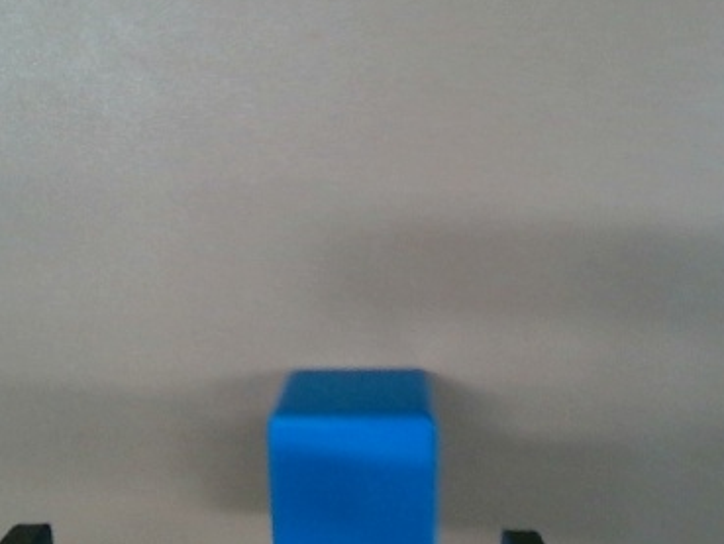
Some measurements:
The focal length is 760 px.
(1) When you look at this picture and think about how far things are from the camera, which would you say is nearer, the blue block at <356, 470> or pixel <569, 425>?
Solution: the blue block at <356, 470>
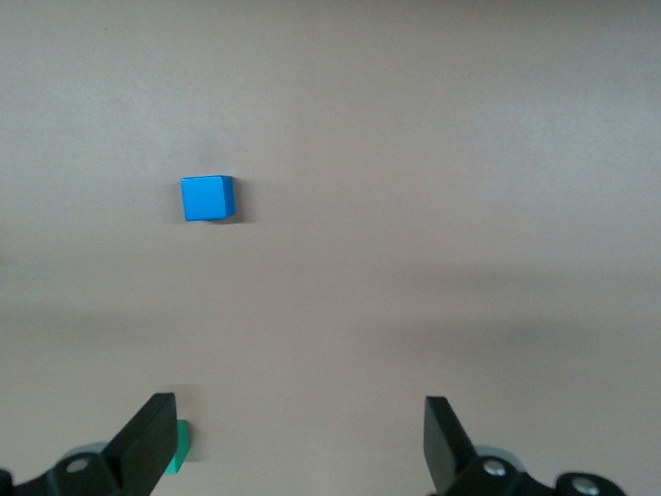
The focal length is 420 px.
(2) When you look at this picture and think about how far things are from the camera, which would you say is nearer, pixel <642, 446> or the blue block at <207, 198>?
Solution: the blue block at <207, 198>
